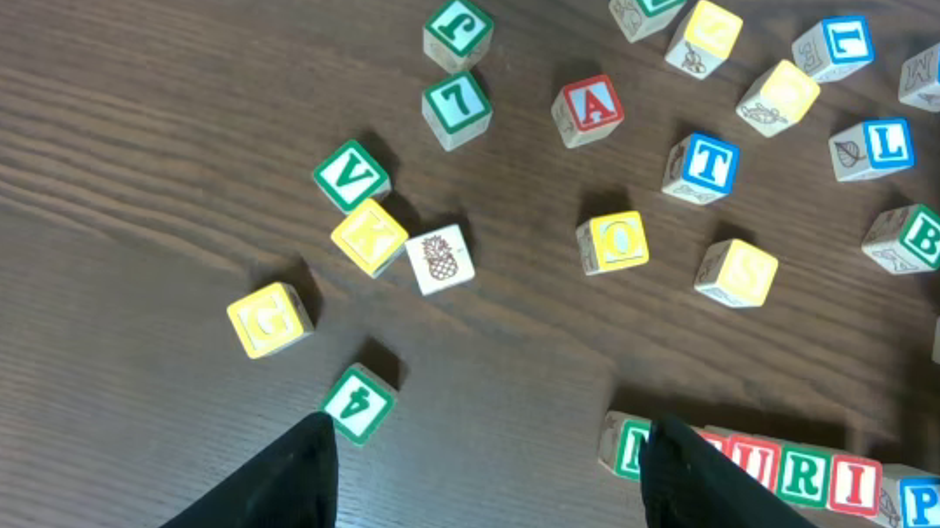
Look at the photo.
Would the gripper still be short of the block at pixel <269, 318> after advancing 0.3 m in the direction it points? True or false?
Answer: False.
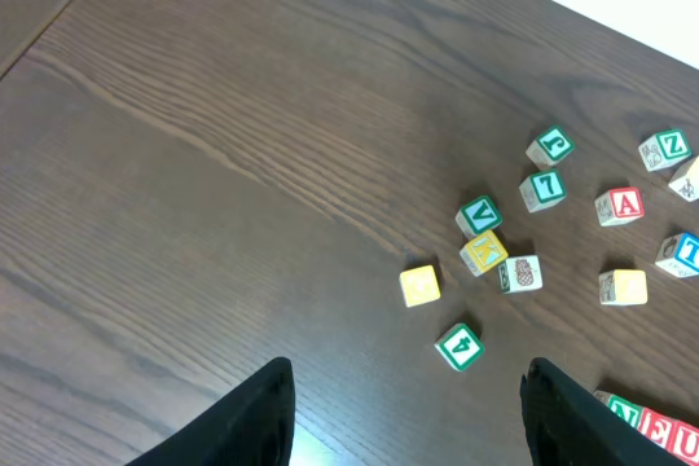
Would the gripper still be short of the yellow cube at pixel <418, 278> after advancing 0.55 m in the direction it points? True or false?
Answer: False.
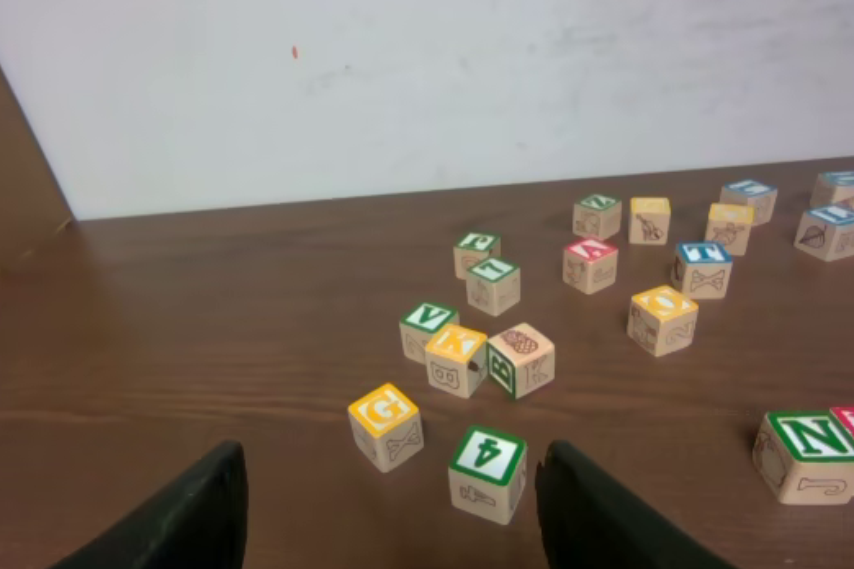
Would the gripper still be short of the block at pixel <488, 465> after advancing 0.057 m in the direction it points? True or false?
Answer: True.
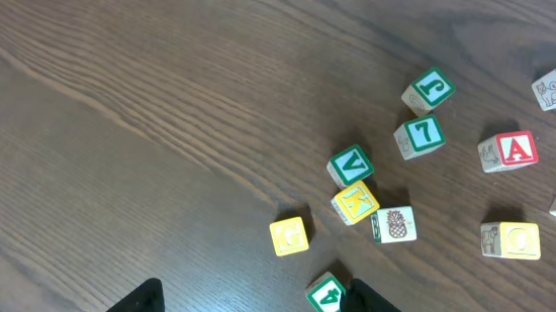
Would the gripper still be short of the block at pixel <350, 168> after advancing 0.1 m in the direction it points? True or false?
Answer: True.
